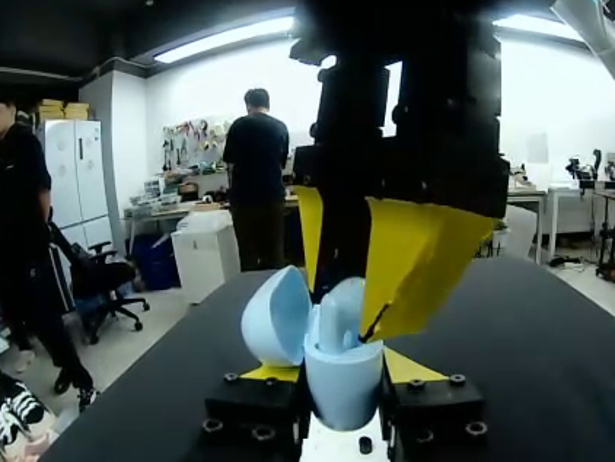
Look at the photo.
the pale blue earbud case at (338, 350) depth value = 3 in.
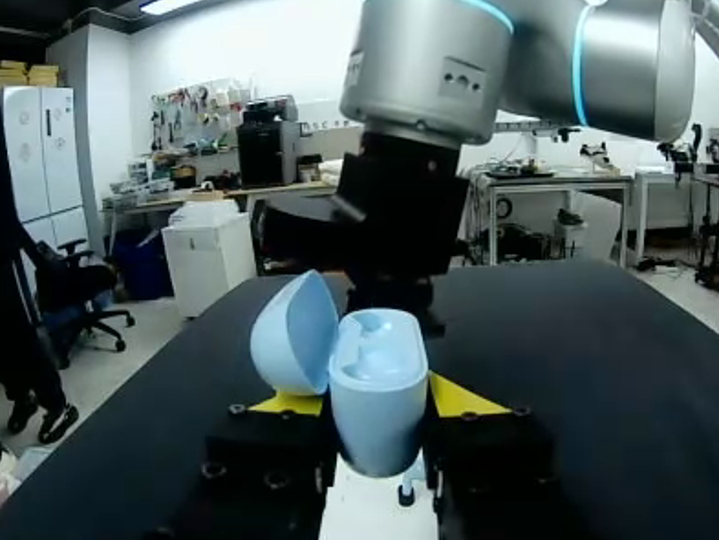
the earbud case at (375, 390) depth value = 4 in.
